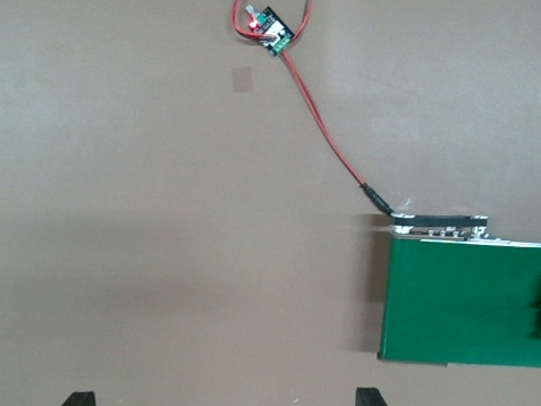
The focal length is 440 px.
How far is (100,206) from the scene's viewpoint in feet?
1.89

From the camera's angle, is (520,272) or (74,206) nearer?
(520,272)

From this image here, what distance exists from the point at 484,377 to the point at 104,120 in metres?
0.62

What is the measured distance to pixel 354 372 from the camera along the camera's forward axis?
1.961 ft

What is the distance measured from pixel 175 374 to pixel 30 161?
349 millimetres

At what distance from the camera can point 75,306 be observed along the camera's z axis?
1.932 feet

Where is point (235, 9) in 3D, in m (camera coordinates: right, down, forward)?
(-0.043, -0.233, 0.547)

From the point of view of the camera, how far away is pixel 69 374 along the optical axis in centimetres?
59.9

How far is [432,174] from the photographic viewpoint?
0.57 metres

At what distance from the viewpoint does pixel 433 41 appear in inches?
21.76

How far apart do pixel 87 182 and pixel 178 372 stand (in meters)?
0.29

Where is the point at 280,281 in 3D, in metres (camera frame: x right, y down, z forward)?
(0.013, 0.106, 0.585)

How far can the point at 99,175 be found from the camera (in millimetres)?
571

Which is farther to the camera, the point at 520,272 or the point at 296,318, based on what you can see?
the point at 296,318

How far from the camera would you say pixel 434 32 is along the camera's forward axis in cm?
55.2

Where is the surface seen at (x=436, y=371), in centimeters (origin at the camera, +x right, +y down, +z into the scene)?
(22.9, 23.3, 59.7)

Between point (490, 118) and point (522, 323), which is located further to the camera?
point (490, 118)

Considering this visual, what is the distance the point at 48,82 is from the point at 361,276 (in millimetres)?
476

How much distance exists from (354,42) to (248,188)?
221 mm

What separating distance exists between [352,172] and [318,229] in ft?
0.28

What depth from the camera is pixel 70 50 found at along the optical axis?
55.5 centimetres
